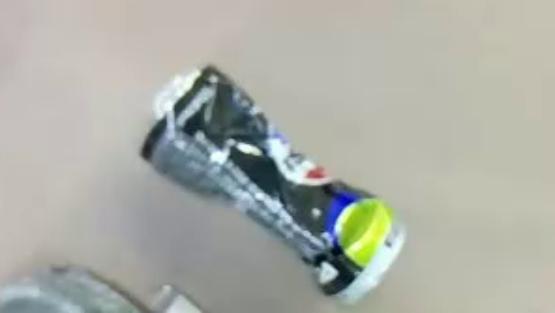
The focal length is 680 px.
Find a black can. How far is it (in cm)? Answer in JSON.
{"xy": [272, 184], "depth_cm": 31.3}
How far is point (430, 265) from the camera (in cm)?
38.0
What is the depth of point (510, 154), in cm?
39.6
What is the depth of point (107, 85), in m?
0.345
